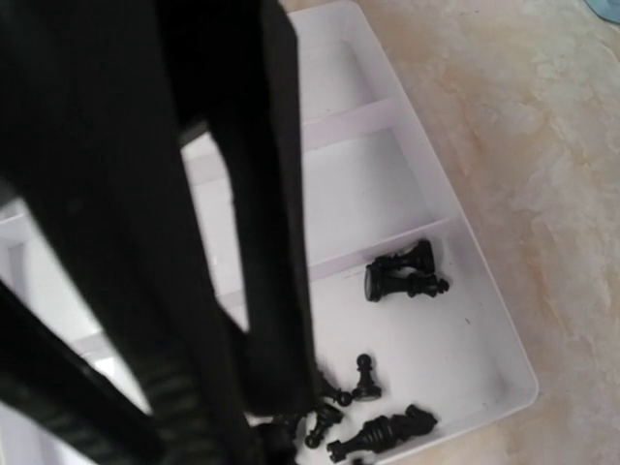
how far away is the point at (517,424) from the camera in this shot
25.0 centimetres.

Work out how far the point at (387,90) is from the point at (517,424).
21.2 centimetres.

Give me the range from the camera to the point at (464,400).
25.3 centimetres.

